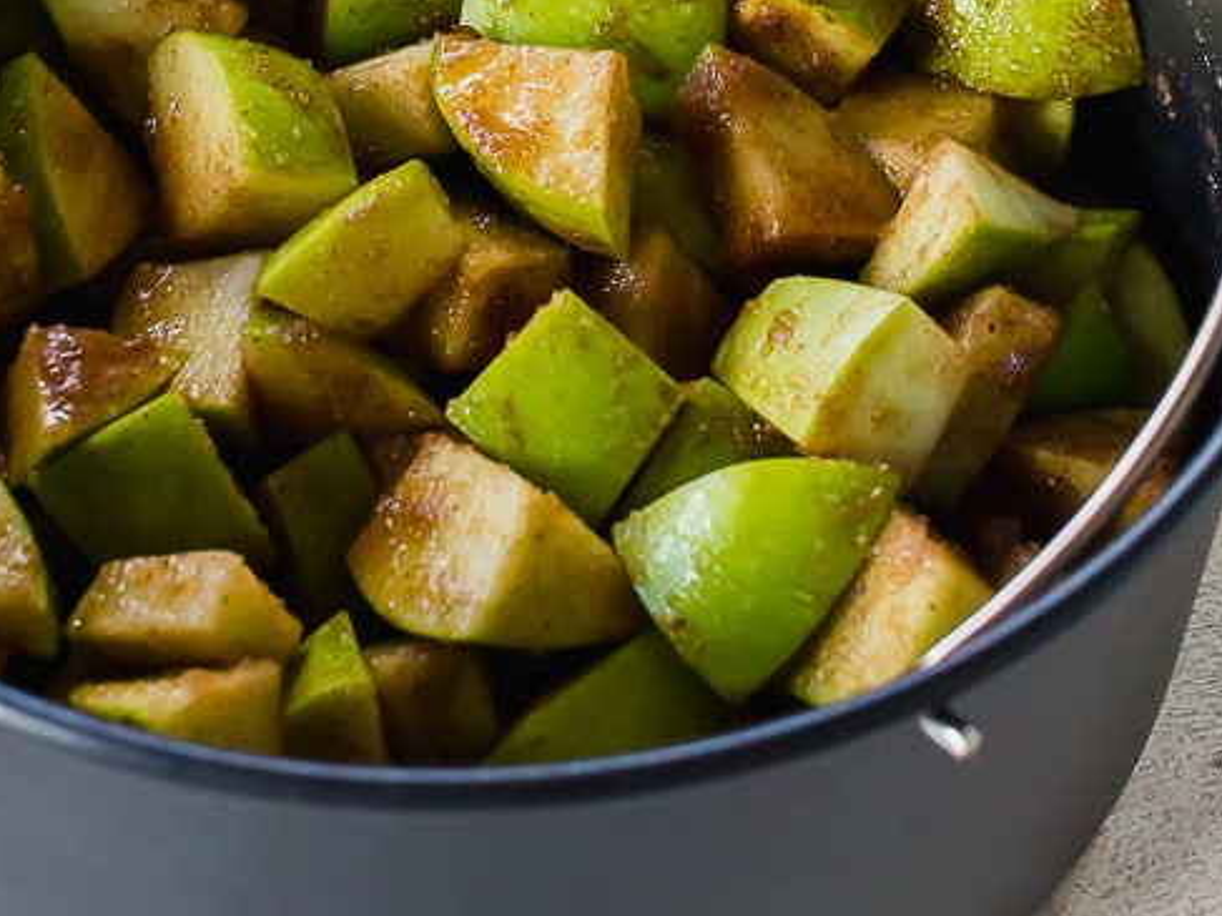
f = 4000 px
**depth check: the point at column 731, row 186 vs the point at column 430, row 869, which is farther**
The point at column 731, row 186.

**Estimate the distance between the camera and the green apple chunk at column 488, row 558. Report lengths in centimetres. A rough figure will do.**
Depth: 42cm.

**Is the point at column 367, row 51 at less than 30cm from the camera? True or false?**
False.

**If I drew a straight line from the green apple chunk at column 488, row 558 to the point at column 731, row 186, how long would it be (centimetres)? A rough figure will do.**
The distance is about 6cm.

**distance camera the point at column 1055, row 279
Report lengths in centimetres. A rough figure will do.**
Maybe 46cm.

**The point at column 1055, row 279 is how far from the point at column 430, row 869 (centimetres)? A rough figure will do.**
Just about 13cm.

